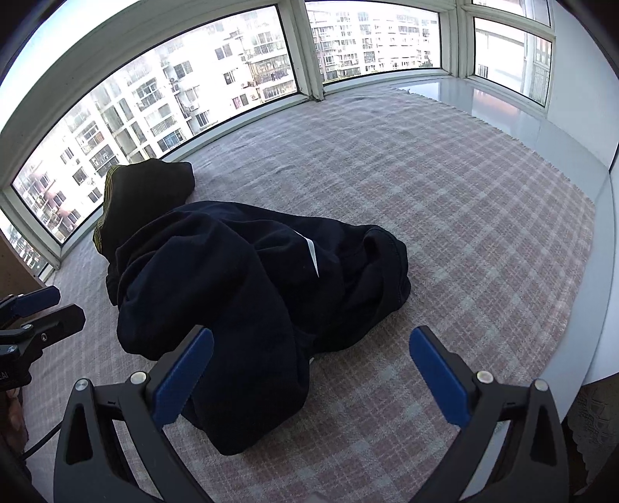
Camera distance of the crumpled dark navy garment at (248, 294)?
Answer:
0.156 m
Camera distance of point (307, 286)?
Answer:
0.174 m
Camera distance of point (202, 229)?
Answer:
0.179 m
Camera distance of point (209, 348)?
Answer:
0.105 m
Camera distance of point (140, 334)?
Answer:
0.143 m
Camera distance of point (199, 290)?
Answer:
0.153 m
